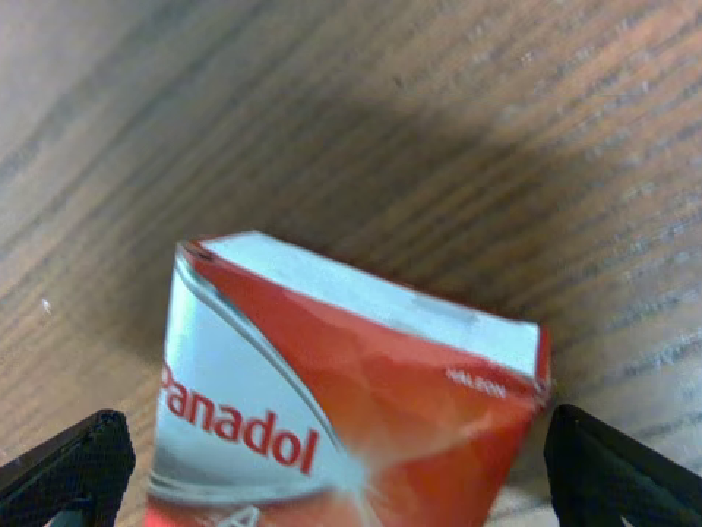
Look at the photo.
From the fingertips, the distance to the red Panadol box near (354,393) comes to 19 mm.
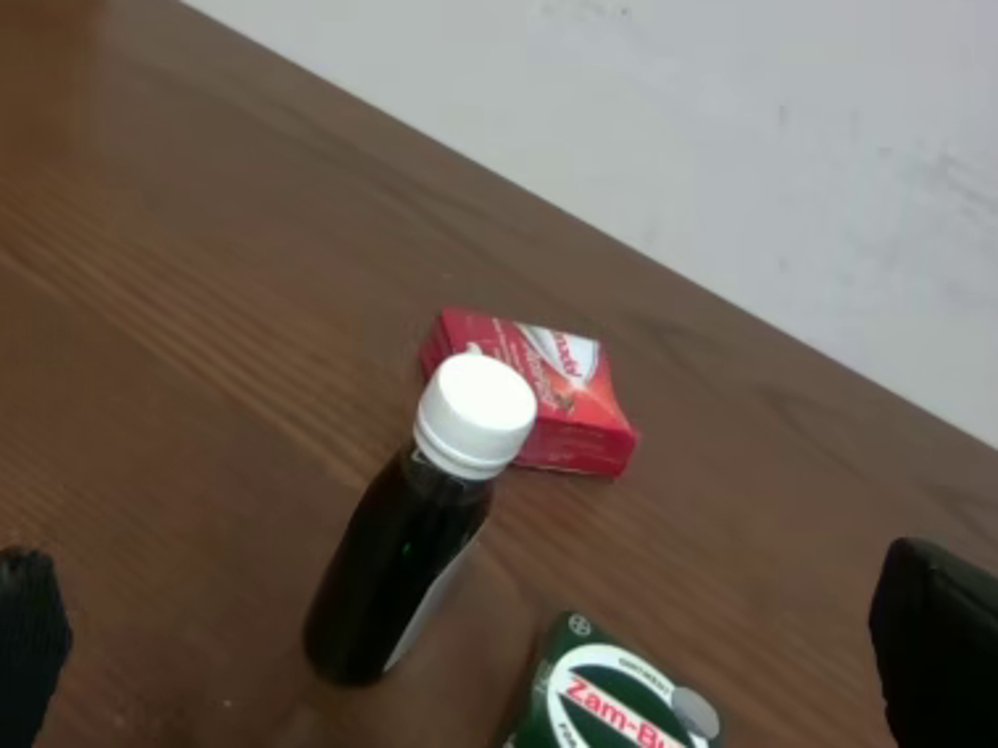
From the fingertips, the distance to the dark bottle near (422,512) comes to 136 mm.
